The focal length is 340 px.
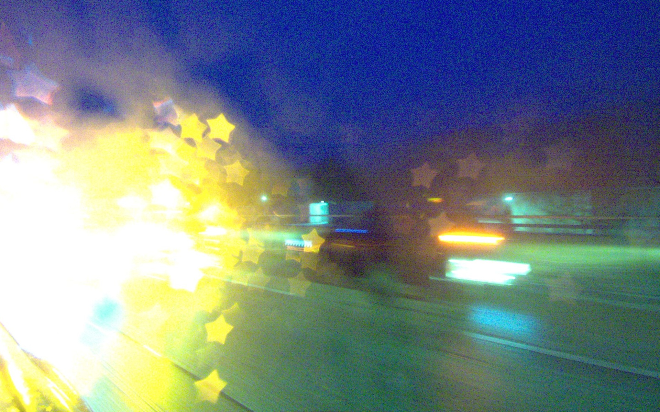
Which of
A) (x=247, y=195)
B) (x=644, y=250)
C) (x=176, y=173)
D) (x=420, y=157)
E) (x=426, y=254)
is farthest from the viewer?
(x=247, y=195)

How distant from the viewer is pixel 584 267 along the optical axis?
588 centimetres

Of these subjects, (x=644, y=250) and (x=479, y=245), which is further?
(x=644, y=250)

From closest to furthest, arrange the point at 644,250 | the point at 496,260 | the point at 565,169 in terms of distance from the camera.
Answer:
the point at 496,260 < the point at 644,250 < the point at 565,169

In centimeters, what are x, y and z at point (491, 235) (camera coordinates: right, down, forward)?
(225, 40, 463)

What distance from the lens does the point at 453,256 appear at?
192 inches

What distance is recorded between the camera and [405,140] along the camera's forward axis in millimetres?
43193

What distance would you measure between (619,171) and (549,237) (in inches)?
1196

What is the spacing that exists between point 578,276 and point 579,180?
2796 centimetres

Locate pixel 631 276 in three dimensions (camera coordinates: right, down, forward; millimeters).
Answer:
(4922, 1123, 5504)

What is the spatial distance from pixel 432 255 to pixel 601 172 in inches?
1297

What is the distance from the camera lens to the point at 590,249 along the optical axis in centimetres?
591

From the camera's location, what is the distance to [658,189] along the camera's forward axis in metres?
38.4

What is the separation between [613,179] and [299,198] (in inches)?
1879

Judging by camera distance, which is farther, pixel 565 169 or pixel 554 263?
pixel 565 169

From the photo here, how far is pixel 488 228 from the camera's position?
454 cm

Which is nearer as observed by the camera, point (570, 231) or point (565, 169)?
point (570, 231)

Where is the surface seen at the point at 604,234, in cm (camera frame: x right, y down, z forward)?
(470, 49, 576)

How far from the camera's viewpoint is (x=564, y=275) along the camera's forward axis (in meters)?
6.04

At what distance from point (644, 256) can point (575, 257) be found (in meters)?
0.89

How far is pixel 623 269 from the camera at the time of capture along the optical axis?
5.59 m

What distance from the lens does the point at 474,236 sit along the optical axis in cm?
468

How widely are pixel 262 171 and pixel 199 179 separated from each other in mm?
47749
